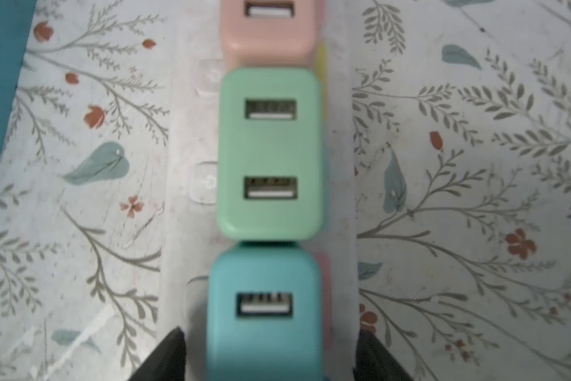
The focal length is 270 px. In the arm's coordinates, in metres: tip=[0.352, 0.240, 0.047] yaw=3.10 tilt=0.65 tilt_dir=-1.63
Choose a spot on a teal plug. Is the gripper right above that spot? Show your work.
Teal plug: at (262, 273)
Spot straight below the gripper: (268, 344)
Error right in the picture ~ -0.002 m
Error up in the picture ~ 0.026 m
Picture right, in the arm's axes = (cos(yaw), sin(yaw)) = (cos(3.10), sin(3.10)) = (-0.999, 0.042)
Picture up, in the arm's axes = (-sin(yaw), cos(yaw)) = (-0.042, -0.999)
Move = error right * picture right + error up * picture up = -0.002 * (-0.999, 0.042) + 0.026 * (-0.042, -0.999) = (0.001, -0.026) m
Target = tip + move = (0.352, 0.240) + (0.001, -0.026) = (0.353, 0.214) m
Length of the move = sqrt(0.001**2 + (-0.026)**2) = 0.026 m
Lined up (within 0.02 m)? 0.026 >= 0.02, so no
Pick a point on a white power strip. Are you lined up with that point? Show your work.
White power strip: at (192, 122)
Spot straight below the gripper: (268, 344)
Error right in the picture ~ -0.031 m
Error up in the picture ~ 0.079 m
Picture right, in the arm's axes = (cos(yaw), sin(yaw)) = (cos(3.10), sin(3.10)) = (-0.999, 0.042)
Picture up, in the arm's axes = (-sin(yaw), cos(yaw)) = (-0.042, -0.999)
Move = error right * picture right + error up * picture up = -0.031 * (-0.999, 0.042) + 0.079 * (-0.042, -0.999) = (0.028, -0.080) m
Target = tip + move = (0.352, 0.240) + (0.028, -0.080) = (0.380, 0.160) m
Length of the move = sqrt(0.028**2 + (-0.080)**2) = 0.085 m
Lined up (within 0.02 m)? 0.085 >= 0.02, so no
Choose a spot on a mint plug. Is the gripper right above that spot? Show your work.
Mint plug: at (269, 147)
Spot straight below the gripper: (268, 344)
Error right in the picture ~ 0.000 m
Error up in the picture ~ 0.053 m
Picture right, in the arm's axes = (cos(yaw), sin(yaw)) = (cos(3.10), sin(3.10)) = (-0.999, 0.042)
Picture up, in the arm's axes = (-sin(yaw), cos(yaw)) = (-0.042, -0.999)
Move = error right * picture right + error up * picture up = 0.000 * (-0.999, 0.042) + 0.053 * (-0.042, -0.999) = (-0.002, -0.053) m
Target = tip + move = (0.352, 0.240) + (-0.002, -0.053) = (0.350, 0.187) m
Length of the move = sqrt((-0.002)**2 + (-0.053)**2) = 0.053 m
Lined up (within 0.02 m)? 0.053 >= 0.02, so no
